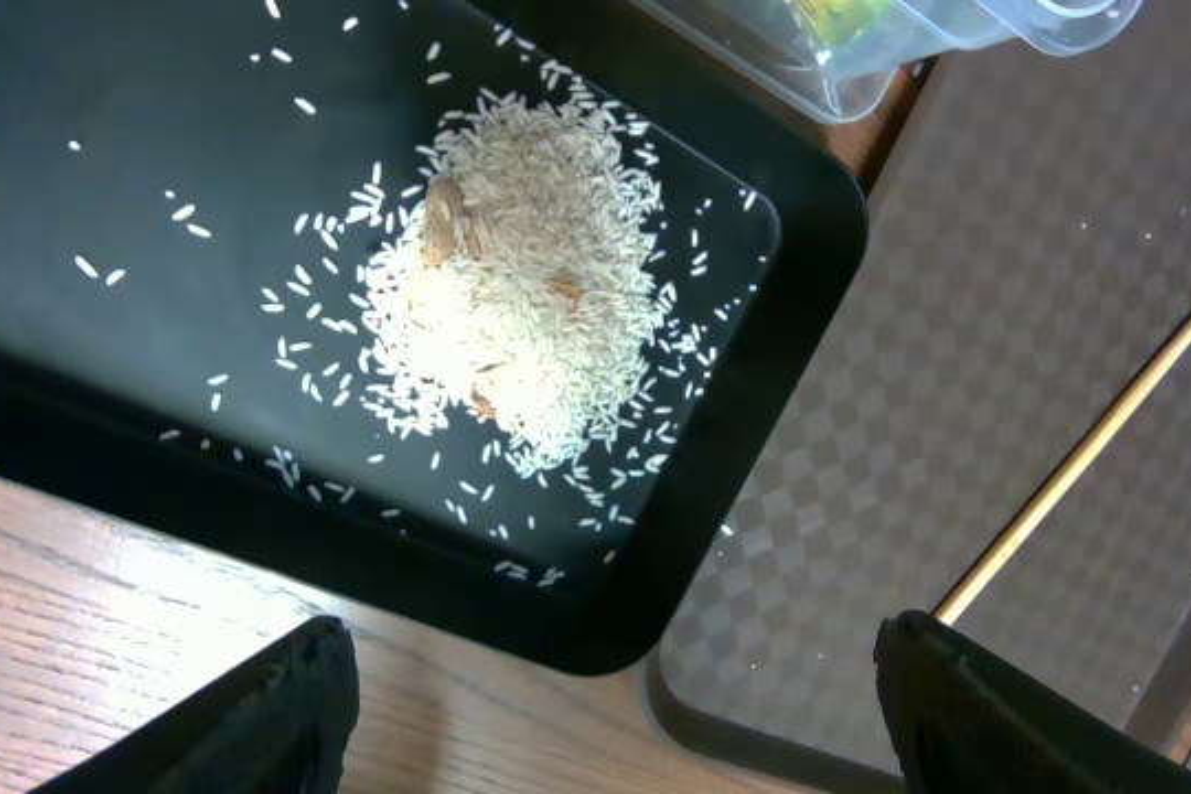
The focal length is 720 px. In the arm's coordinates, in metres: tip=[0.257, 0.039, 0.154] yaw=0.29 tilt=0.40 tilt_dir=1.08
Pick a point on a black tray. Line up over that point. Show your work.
Black tray: pixel (49, 384)
Going straight down, the gripper lands at: (475, 414)
Offset right in the picture ≈ -0.127 m
Offset up in the picture ≈ 0.015 m
Picture right, in the arm's axes = (cos(yaw), sin(yaw)) = (cos(0.29), sin(0.29)) = (0.958, 0.286)
Picture up, in the arm's axes = (-sin(yaw), cos(yaw)) = (-0.286, 0.958)
Move = offset right × picture right + offset up × picture up = -0.127 × (0.958, 0.286) + 0.015 × (-0.286, 0.958) = (-0.126, -0.022) m
New position = tip + move = (0.257, 0.039) + (-0.126, -0.022) = (0.131, 0.017) m
Distance to move = √((-0.126)² + (-0.022)²) = 0.128 m
Lined up to begin with (within 0.02 m)? 0.128 ≥ 0.02, so no
